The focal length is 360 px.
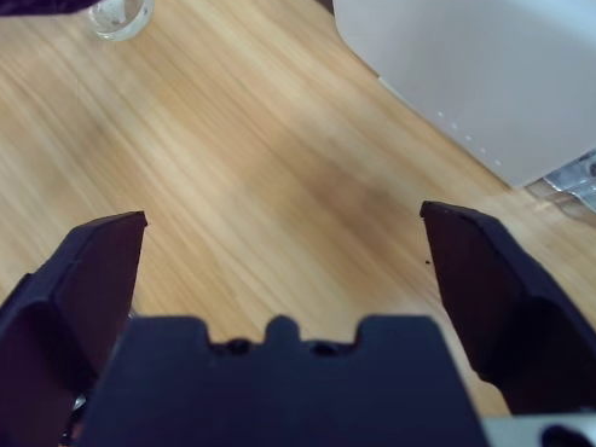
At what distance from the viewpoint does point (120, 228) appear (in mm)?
98

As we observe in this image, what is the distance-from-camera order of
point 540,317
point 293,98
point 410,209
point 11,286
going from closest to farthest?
1. point 540,317
2. point 410,209
3. point 293,98
4. point 11,286

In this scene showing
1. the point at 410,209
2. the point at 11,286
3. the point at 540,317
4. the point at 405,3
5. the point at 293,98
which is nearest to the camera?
the point at 540,317

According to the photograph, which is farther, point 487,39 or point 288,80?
point 288,80

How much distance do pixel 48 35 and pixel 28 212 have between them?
176 millimetres

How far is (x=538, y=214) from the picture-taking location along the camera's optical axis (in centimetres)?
24.6

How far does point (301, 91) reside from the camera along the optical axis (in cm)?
28.8

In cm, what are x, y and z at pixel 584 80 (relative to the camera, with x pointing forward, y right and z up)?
(13.8, 10.7, 5.4)

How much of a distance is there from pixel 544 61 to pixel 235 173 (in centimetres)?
20.7

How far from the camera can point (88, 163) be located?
1.036ft

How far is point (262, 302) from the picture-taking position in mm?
271

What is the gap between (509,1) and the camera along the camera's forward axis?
0.139 meters

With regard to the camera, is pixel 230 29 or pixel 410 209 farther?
pixel 230 29

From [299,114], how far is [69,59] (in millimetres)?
235

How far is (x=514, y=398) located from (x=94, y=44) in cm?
40.4

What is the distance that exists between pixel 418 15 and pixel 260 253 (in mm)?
181

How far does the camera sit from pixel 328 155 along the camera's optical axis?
0.278 meters

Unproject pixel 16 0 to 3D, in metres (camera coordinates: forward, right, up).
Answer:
(0.226, -0.185, 0.147)

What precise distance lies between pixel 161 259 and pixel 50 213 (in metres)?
0.122

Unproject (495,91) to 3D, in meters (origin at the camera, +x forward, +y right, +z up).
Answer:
(0.186, 0.098, 0.066)

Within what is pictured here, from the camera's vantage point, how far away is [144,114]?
0.312m

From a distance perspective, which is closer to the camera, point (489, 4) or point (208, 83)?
point (489, 4)

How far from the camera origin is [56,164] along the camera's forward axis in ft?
1.057
